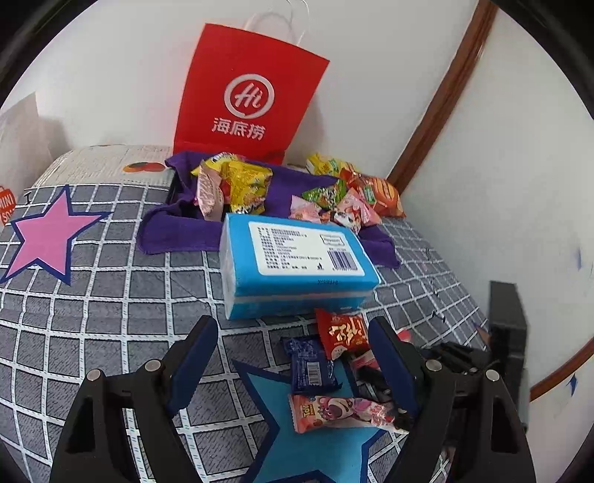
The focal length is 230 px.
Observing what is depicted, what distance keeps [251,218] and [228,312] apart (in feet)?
0.307

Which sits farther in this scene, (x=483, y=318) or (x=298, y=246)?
(x=483, y=318)

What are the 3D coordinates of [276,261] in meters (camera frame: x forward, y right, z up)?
(0.193, -0.014, -0.002)

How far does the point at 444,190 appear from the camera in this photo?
589 millimetres

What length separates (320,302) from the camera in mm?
225

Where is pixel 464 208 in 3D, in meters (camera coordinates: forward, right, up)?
(0.537, 0.516, 0.151)

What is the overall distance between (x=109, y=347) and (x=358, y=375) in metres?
0.228

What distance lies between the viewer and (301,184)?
17.06 inches

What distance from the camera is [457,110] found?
1.570ft

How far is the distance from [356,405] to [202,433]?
0.123 meters

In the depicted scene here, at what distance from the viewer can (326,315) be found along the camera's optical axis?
0.728 ft

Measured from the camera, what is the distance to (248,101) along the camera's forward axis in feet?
1.031

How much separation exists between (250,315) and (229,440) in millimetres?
113

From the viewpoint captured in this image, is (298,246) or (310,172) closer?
(298,246)

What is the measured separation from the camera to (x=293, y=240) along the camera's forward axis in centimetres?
22.0

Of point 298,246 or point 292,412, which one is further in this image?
point 298,246

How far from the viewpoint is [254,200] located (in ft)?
0.927

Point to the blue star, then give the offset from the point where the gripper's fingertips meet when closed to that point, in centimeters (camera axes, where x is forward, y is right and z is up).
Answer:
[316, 446], offset (0.5, 1.8, -11.4)
